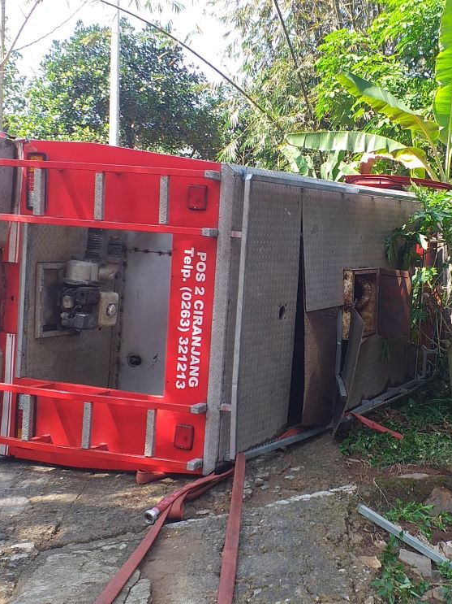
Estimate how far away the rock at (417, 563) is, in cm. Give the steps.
Opposite edges: (399, 554), (432, 570)
Real size ≈ 18.9 cm
Size in pixels = sqrt((432 - 399)^2 + (570 - 554)^2) = 37 px
Focal length ≈ 710 px
Depth = focal length * real size / size in pixels = 710 * 18.9 / 37 = 362.7 cm
